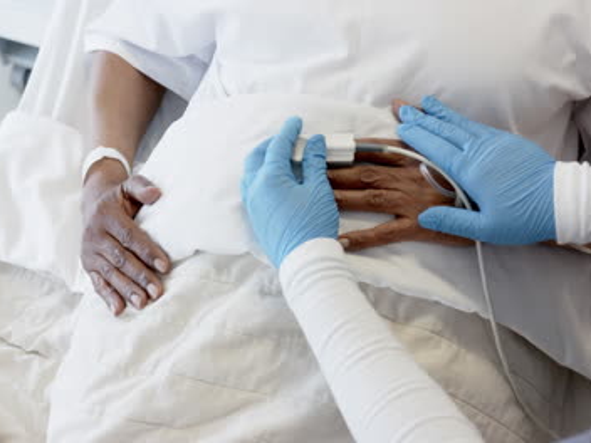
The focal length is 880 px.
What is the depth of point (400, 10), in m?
1.06
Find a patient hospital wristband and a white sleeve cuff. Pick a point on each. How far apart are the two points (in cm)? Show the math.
Patient hospital wristband: at (101, 156), depth ≈ 127.0 cm
White sleeve cuff: at (306, 259), depth ≈ 93.7 cm
Gap across the image ≈ 32.1 cm
Depth gap = 127.0 − 93.7 = 33.3 cm
Total distance = √(gap across the image² + depth gap²) = √(32.1² + 33.3²) = 46.3 cm
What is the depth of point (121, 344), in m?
1.06
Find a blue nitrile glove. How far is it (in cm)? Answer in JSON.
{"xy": [484, 177], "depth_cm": 101.9}
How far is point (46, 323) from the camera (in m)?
1.22
